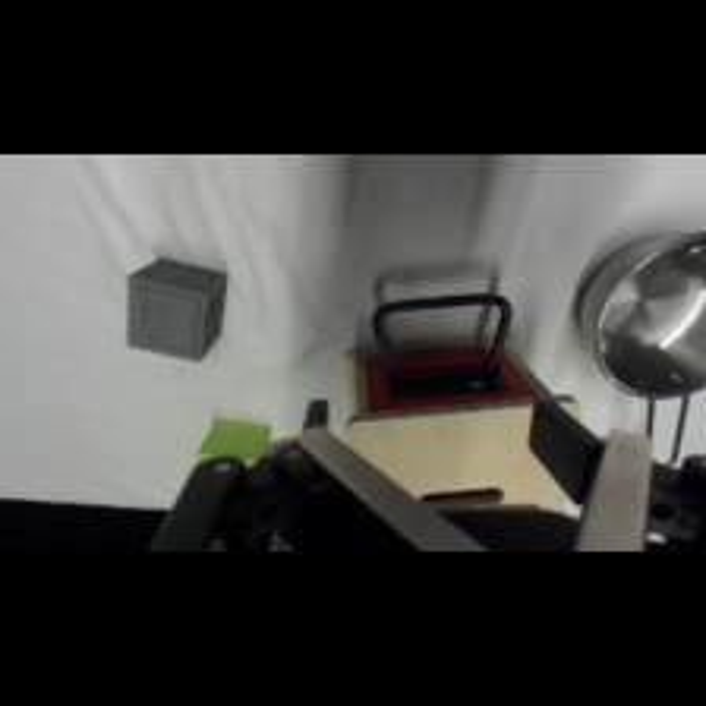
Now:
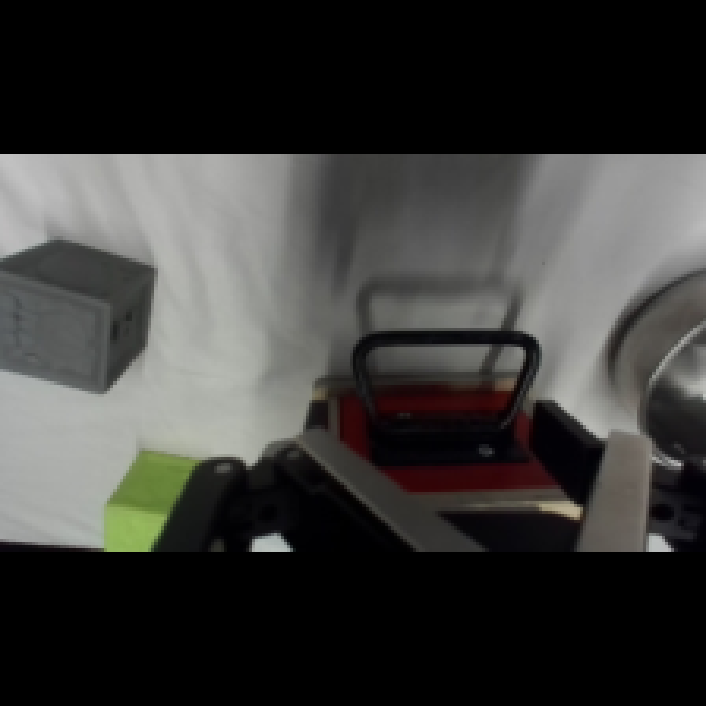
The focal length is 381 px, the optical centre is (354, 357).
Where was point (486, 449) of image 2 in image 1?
[477, 383]
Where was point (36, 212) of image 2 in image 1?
[148, 241]
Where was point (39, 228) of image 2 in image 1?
[149, 251]
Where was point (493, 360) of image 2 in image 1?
[482, 326]
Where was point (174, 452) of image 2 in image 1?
[241, 419]
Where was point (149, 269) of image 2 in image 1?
[223, 275]
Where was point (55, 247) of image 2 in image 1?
[161, 264]
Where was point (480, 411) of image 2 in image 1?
[475, 363]
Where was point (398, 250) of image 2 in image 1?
[400, 245]
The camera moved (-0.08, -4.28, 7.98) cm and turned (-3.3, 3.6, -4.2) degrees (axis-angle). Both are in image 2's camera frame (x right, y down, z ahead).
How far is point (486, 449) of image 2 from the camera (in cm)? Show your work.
Same point in image 1: (477, 383)
Lens distortion: small
Corrected for the turn = (477, 383) rotated by (3.3, -3.6, 4.2) degrees = (449, 369)
Parallax in y = 369 − 449 = -80 px
Pixels from centre = 369 − 357 = 12 px
Depth = (focal length × move down − pixels from centre × move ahead) ÷ parallax = (381 × (-4.28) − 12 × 7.98) ÷ (-80) = (-1630.68 − 95.76) ÷ (-80) = -1726.44 ÷ (-80) = 21.6 cm
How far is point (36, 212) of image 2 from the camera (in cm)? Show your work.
Same point in image 1: (148, 241)
Lens distortion: small
Corrected for the turn = (148, 241) rotated by (3.3, -3.6, 4.2) degrees = (122, 195)
Parallax in x = 122 − 36 = 86 px
Pixels from centre = 122 − 354 = -232 px
Depth = (focal length × move right − pixels from centre × move ahead) ÷ parallax = (381 × (-0.08) − (-232) × 7.98) ÷ 86 = (-30.48 − (-1851.36)) ÷ 86 = 1820.88 ÷ 86 = 21.2 cm
